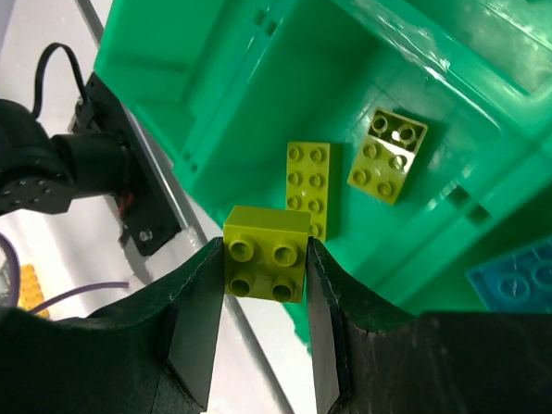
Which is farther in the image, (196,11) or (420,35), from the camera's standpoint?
(196,11)

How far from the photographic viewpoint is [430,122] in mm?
201

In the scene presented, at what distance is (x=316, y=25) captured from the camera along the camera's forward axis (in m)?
0.175

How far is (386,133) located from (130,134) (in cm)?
27.0

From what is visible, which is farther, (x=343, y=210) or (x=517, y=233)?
(x=343, y=210)

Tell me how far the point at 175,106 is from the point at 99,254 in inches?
10.32

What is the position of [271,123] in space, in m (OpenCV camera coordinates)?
(-0.003, -0.050, 0.219)

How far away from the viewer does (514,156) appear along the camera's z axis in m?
0.119

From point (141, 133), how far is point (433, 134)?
0.284 metres

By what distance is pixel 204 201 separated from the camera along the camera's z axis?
0.795ft

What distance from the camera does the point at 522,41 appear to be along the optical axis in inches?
6.60

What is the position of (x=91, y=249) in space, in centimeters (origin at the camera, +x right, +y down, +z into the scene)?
(-24.9, 5.7, 48.9)

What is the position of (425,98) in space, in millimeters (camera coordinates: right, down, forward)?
(84, -61, 201)

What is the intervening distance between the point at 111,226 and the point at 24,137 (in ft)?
0.597

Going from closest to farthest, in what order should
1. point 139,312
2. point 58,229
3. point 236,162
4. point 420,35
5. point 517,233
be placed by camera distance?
point 139,312 < point 420,35 < point 517,233 < point 236,162 < point 58,229

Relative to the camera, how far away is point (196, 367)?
9.6 cm

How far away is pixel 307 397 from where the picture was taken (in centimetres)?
29.5

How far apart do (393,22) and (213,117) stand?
0.105 meters

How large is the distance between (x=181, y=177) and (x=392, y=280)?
13.7 cm

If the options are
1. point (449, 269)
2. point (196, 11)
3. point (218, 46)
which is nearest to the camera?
point (449, 269)

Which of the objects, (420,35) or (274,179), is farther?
(274,179)

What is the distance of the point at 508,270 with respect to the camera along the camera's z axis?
0.572 feet

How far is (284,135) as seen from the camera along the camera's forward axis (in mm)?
240
